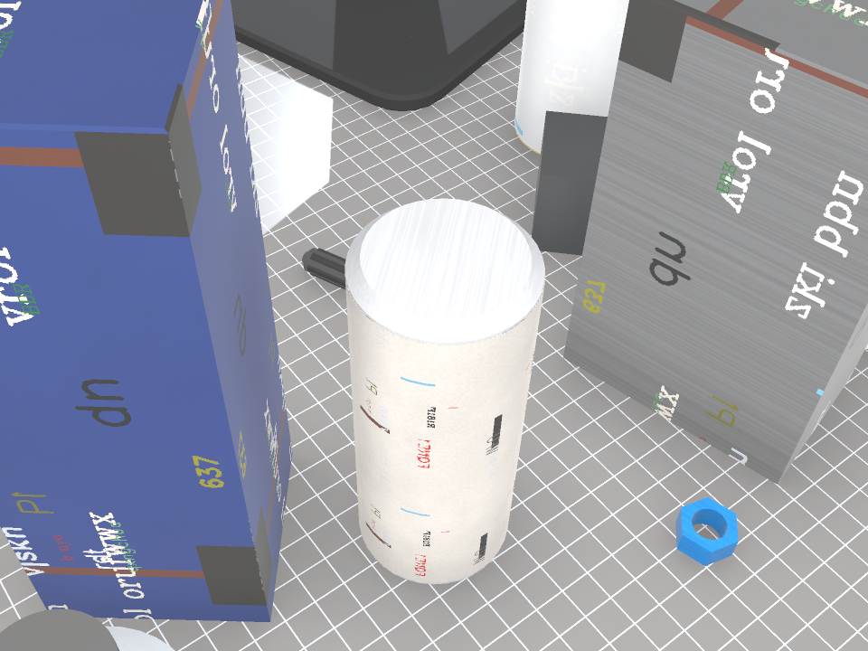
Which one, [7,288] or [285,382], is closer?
[7,288]

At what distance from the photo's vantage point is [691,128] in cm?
31.3

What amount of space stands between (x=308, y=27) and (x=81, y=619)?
40.8cm

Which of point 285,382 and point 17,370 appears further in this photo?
point 285,382

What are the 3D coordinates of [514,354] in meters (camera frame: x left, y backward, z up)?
(-0.021, -0.271, -0.008)

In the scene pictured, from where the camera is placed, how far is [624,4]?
44.0 centimetres

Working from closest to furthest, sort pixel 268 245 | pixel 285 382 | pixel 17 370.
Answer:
pixel 17 370, pixel 285 382, pixel 268 245

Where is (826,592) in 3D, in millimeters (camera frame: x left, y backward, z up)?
(-135, -356, -92)

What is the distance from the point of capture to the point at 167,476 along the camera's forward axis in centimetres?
27.8

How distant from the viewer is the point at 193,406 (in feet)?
0.83

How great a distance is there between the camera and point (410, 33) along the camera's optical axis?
0.56 meters

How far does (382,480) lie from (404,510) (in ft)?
0.04

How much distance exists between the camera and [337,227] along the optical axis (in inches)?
18.56

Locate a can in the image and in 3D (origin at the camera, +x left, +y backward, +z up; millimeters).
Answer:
(439, 381), at (-2, -267, -14)

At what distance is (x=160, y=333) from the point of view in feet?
0.77

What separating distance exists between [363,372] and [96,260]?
8.7 centimetres

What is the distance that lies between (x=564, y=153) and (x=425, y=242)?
185mm

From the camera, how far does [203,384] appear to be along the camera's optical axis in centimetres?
24.8
